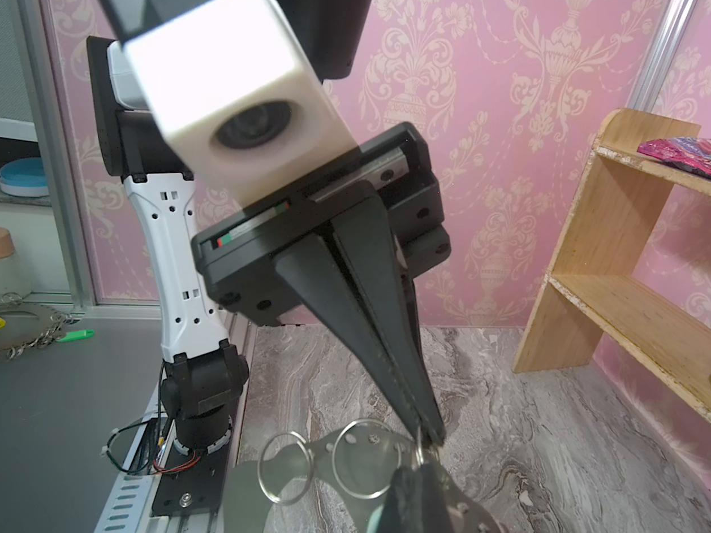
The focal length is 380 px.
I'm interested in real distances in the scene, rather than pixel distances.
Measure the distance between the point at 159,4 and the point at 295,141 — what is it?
0.035 m

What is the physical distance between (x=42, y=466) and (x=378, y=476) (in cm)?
56.8

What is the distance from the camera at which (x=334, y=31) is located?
17.5 centimetres

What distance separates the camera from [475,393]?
674 millimetres

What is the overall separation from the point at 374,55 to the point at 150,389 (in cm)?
61.4

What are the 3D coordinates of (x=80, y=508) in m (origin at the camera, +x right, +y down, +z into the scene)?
(-0.298, 0.252, 0.472)

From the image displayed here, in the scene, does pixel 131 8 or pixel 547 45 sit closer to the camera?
pixel 131 8

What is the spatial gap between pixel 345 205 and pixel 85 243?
2.467 ft

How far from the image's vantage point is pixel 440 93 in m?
0.692

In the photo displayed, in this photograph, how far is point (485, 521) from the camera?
0.401 ft

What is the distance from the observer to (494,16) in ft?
2.104

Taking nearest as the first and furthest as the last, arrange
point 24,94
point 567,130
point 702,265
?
point 702,265 < point 24,94 < point 567,130

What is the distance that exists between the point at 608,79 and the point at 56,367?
3.515ft

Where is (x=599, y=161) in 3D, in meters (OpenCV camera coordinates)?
(0.384, -0.154, 0.547)

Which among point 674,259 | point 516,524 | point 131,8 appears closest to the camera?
point 131,8

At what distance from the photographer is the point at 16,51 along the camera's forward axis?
2.160 ft

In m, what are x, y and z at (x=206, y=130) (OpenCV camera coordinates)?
(-0.028, -0.025, 0.080)

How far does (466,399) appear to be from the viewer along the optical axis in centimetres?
65.7

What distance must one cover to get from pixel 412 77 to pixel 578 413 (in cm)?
65.2

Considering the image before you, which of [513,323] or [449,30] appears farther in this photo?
[513,323]

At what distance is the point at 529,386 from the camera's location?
700 mm

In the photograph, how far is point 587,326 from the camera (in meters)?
0.715

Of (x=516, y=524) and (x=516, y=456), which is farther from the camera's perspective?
(x=516, y=456)
